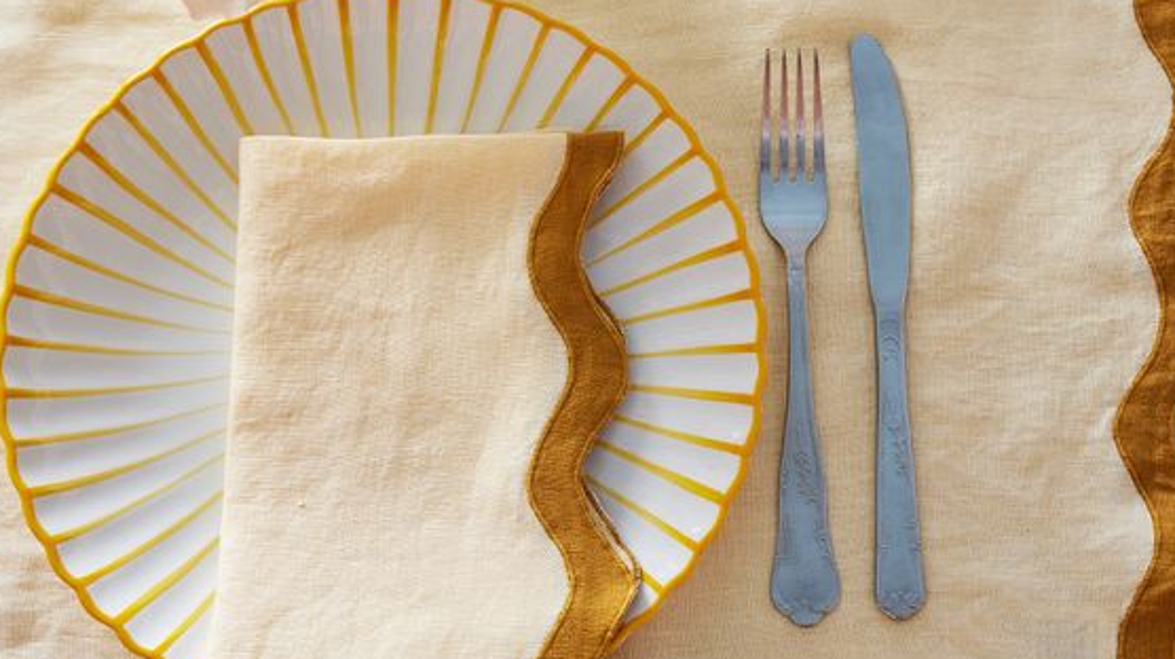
- the scalloped gold-edged placemat @ [1148, 417] camera range: 93 cm
- estimated 3D distance, the stainless steel fork @ [799, 423] to the dinner knife @ [890, 317]: 5 cm
- sensor-to-cream linen napkin distance: 89 cm
- the dinner knife observed depth: 94 cm
- depth to pixel [867, 106]: 97 cm
- distance camera to the stainless steel fork: 92 cm
- camera-to-pixel [1028, 262] distance: 95 cm
